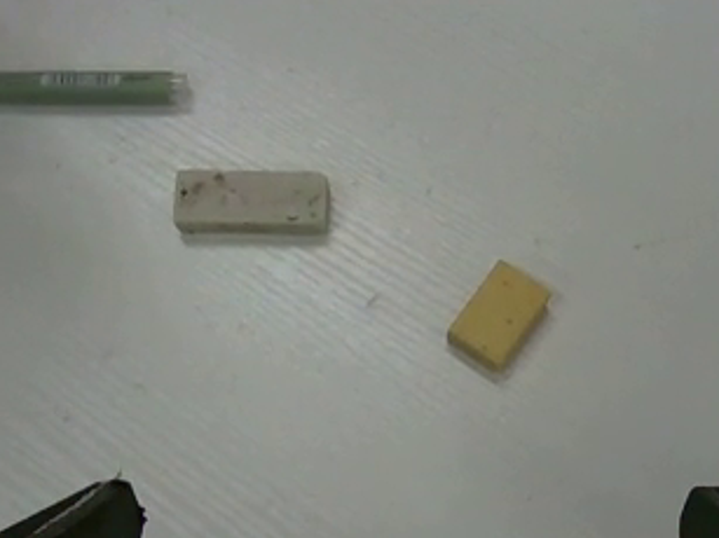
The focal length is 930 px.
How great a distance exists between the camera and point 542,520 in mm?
296

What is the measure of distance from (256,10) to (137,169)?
79mm

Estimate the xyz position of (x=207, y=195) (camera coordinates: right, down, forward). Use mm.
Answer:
(-53, -25, 332)

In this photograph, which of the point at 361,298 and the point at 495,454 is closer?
the point at 495,454

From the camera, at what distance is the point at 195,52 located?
0.366 m

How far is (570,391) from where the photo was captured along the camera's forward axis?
12.25 inches

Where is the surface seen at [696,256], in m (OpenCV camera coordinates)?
(0.121, -0.005, 0.328)

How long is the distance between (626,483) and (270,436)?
12.1cm

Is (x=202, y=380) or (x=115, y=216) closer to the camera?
(x=202, y=380)

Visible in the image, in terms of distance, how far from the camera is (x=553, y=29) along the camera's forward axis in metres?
0.364

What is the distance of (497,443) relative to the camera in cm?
30.6

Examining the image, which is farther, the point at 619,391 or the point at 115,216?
the point at 115,216

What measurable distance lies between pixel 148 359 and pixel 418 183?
115 millimetres

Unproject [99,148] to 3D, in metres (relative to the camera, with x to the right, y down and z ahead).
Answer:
(-0.096, -0.044, 0.352)

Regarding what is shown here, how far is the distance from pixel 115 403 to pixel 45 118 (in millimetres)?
115

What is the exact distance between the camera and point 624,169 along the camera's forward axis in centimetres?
34.1

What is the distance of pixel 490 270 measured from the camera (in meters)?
0.329

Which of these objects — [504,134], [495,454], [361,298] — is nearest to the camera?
[495,454]

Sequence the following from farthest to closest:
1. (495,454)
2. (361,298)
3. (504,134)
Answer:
(504,134)
(361,298)
(495,454)

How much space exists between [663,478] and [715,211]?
0.331 feet

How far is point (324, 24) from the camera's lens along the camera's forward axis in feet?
1.208

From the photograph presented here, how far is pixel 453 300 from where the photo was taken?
325 millimetres

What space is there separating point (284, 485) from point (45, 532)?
0.190 metres
